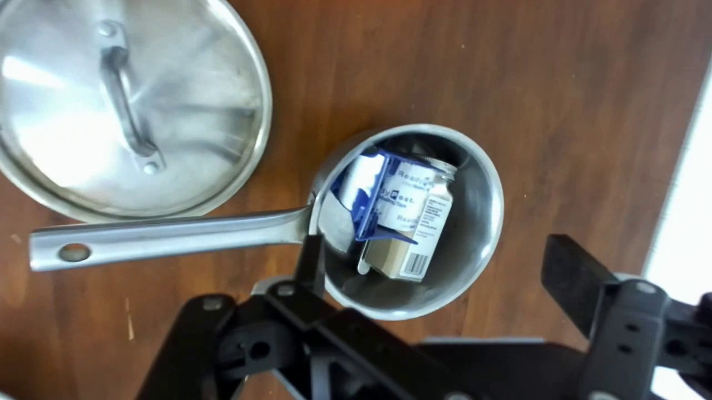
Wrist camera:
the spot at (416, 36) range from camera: 14 in
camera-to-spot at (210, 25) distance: 12 in
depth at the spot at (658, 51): 17 in
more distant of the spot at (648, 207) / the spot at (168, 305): the spot at (648, 207)
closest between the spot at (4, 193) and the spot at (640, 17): the spot at (4, 193)
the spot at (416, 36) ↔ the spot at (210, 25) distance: 6 in
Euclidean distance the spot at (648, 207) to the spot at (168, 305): 21 in
